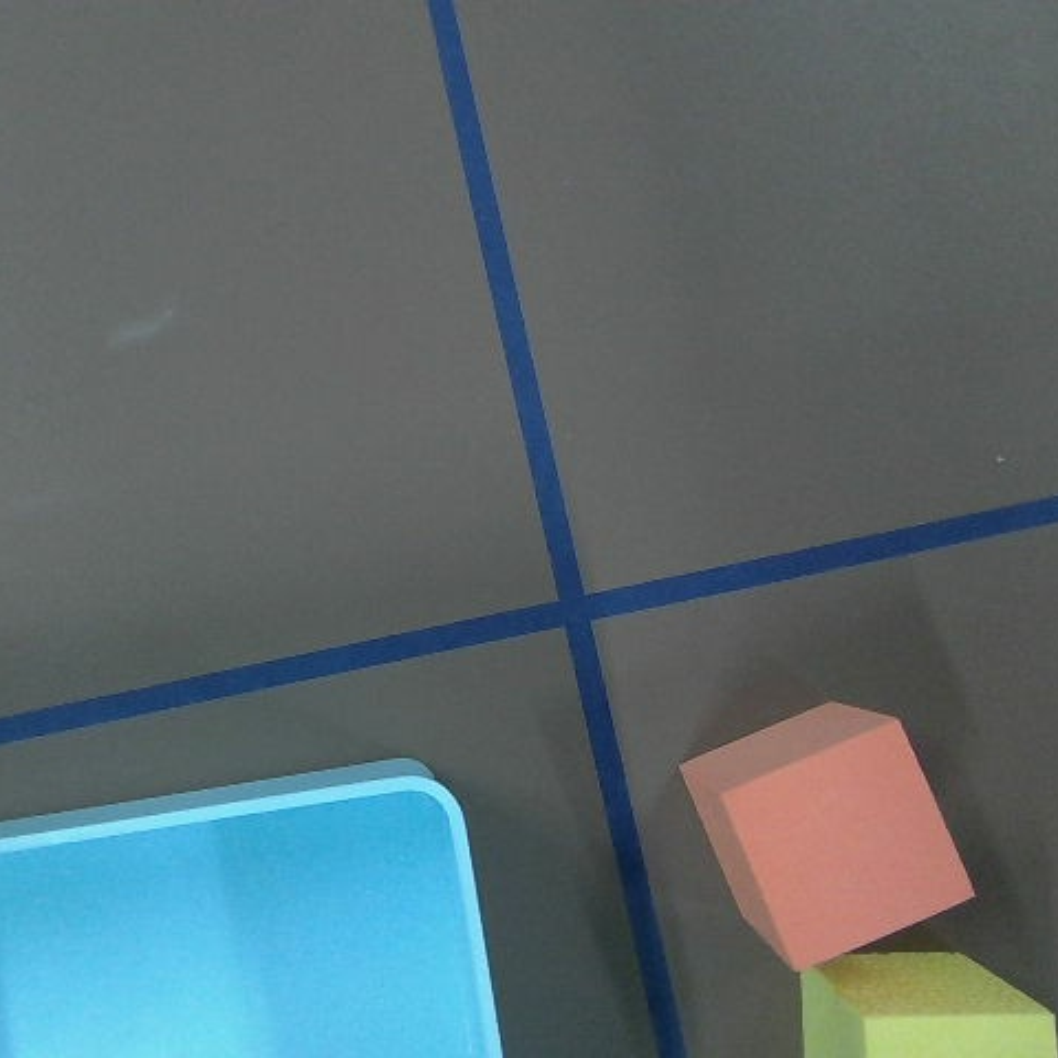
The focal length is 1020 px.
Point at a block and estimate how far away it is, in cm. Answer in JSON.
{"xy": [821, 814], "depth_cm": 33.0}
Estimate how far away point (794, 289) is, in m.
0.397
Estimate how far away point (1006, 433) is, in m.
0.392
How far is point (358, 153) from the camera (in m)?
0.407
